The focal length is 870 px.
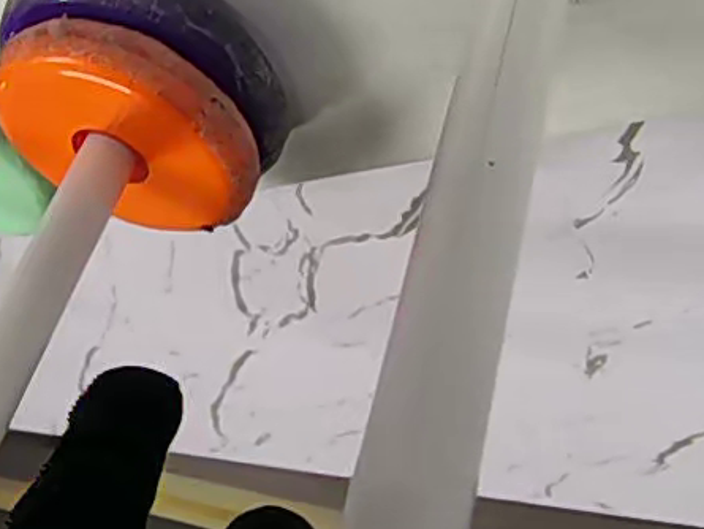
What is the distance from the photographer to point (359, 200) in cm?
24.3

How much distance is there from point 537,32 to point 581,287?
154 millimetres

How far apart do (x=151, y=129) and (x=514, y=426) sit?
0.232 m

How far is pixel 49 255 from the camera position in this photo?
0.426ft

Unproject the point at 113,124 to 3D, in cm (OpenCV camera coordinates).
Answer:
(-3.9, -2.3, 13.4)

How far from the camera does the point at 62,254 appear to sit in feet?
0.430

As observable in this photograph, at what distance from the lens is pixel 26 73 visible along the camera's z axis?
129 millimetres

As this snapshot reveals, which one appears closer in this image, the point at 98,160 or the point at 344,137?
the point at 98,160

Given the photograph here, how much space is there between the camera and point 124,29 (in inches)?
4.98

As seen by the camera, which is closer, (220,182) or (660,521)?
(220,182)

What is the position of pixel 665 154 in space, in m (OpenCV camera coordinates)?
(0.064, -0.024, 0.195)

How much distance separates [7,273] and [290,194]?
182 millimetres

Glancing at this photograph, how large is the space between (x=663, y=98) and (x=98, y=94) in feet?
0.283

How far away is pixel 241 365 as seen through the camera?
36.8cm

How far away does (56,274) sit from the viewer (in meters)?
0.130

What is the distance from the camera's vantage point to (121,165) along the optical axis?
0.454 ft
